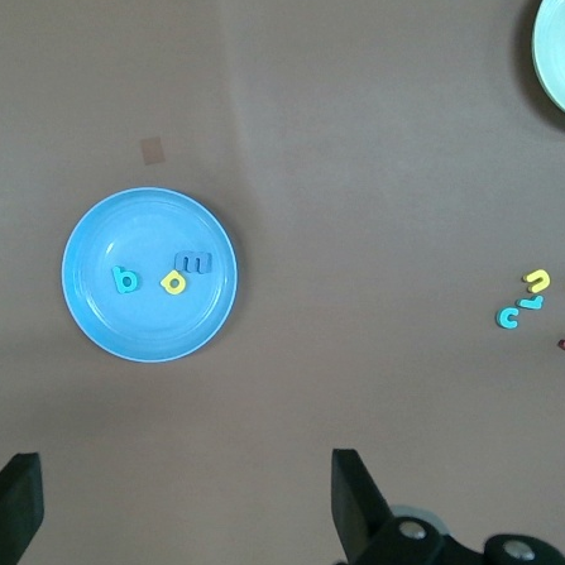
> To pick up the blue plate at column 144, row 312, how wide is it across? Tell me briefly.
Best guess: 0.198 m.
